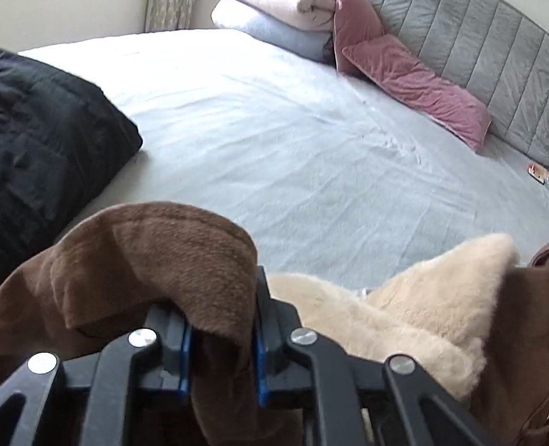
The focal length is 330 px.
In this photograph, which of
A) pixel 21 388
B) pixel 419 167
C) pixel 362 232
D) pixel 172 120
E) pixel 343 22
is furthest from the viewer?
pixel 343 22

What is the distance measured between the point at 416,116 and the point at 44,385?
1.258m

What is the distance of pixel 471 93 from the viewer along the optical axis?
50.09 inches

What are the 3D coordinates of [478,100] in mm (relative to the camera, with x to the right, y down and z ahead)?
(925, -496, 1168)

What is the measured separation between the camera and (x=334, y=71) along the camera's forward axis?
1229 millimetres

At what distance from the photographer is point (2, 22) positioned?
3.432 feet

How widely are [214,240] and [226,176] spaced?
41.9 centimetres

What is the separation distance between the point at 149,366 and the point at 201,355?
0.017 meters

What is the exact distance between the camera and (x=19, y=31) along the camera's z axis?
1.171 metres

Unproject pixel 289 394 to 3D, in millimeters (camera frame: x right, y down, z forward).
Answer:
(5, 39, 68)

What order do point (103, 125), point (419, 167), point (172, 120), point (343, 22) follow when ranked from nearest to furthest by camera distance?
1. point (103, 125)
2. point (172, 120)
3. point (419, 167)
4. point (343, 22)

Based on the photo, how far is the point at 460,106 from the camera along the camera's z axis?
42.54 inches

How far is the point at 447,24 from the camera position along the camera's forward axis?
121.9 cm

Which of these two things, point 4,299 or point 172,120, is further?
point 172,120

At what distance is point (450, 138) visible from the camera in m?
1.034

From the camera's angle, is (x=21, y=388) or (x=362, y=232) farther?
(x=362, y=232)

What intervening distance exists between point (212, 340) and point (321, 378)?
1.23 inches

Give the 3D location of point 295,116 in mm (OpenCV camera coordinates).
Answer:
(54, -254, 759)

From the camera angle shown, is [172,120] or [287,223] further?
[172,120]

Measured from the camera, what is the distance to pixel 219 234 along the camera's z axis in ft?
0.310

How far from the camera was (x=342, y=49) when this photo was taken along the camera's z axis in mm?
1197

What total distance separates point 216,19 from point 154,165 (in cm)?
129.5

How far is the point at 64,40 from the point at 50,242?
1.894 meters
